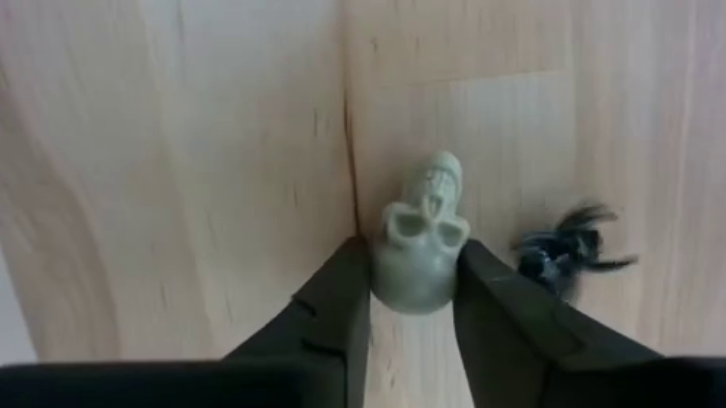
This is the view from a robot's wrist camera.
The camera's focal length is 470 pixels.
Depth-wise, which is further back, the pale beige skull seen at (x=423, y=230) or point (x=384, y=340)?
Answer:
point (x=384, y=340)
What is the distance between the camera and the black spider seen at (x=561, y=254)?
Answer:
~10.7cm
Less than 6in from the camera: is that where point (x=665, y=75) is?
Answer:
yes
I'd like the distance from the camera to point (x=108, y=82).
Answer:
~10.1cm
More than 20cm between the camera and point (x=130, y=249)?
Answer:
no
